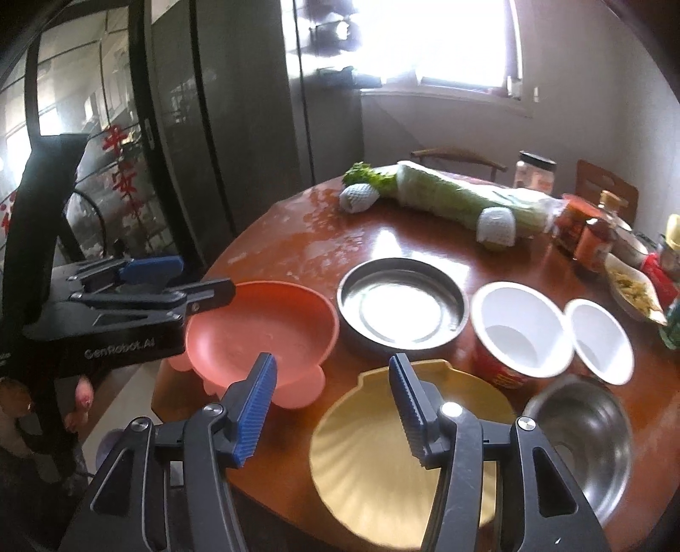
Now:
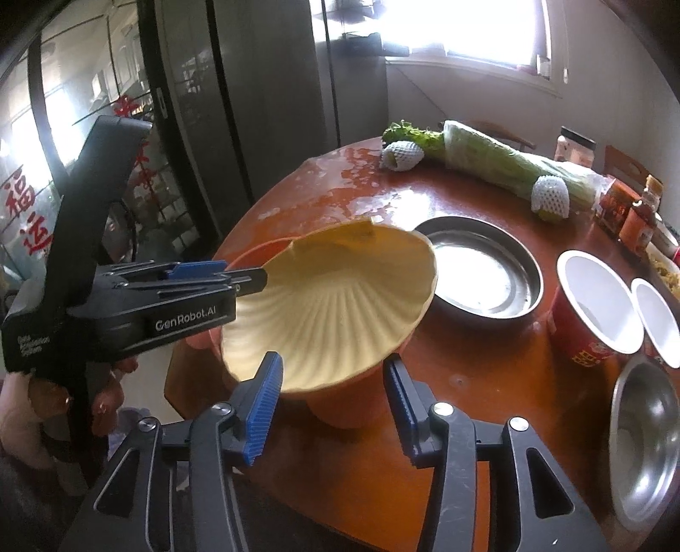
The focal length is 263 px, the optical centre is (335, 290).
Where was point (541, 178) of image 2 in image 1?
[486, 210]
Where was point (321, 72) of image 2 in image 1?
[294, 109]
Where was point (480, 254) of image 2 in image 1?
[415, 290]
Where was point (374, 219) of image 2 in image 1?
[324, 263]
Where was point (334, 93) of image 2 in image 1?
[308, 128]
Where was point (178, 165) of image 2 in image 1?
[164, 195]
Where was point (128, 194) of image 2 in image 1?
[116, 223]
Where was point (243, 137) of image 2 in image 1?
[224, 171]
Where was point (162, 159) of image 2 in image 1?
[150, 189]
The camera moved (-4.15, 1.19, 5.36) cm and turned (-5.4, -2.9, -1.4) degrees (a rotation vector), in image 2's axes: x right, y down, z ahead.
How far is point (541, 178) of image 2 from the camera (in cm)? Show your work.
Match in image 1: (486, 210)
Lens distortion: too large to triangulate
Depth by eye ≈ 25.8 cm
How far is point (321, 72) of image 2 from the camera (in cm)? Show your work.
Match in image 1: (294, 109)
Lens distortion: too large to triangulate
Depth by eye ≈ 62.8 cm
